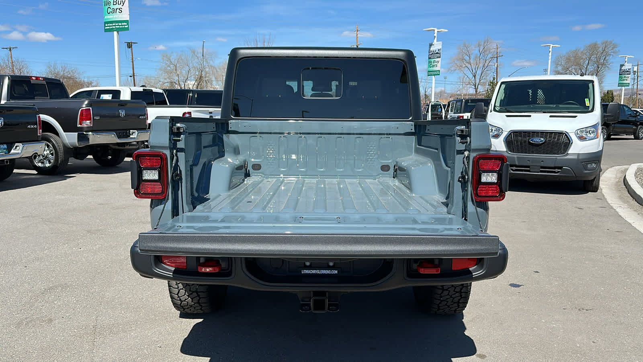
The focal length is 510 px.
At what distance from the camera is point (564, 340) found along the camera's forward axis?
3467 millimetres

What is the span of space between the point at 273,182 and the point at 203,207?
1141 millimetres

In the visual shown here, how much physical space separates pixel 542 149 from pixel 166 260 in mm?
8021

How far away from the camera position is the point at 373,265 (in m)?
2.86

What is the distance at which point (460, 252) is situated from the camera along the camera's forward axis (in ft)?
8.34

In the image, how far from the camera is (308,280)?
2.83 meters

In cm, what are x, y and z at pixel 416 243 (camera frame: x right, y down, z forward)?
(47, 31, 252)

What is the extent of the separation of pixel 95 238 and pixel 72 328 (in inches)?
101

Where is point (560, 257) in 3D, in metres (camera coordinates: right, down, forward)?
(2.56, 0.82, 5.43)

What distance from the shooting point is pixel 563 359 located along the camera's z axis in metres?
3.21

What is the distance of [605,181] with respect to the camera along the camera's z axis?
10.9m

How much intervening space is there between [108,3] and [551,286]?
19.8 meters

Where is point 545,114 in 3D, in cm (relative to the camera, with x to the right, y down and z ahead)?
(417, -124, 941)

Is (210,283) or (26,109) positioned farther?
(26,109)

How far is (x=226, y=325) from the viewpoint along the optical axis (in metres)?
3.67

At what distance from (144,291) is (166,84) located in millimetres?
74324

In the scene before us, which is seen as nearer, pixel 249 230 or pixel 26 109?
pixel 249 230

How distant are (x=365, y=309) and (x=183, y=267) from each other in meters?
1.71

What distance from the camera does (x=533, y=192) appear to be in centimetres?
967

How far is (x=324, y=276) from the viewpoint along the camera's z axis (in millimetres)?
2855

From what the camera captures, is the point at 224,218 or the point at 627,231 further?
the point at 627,231

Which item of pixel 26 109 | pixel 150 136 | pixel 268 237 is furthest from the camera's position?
pixel 26 109

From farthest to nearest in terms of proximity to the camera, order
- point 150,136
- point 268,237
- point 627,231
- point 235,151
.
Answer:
point 627,231
point 235,151
point 150,136
point 268,237
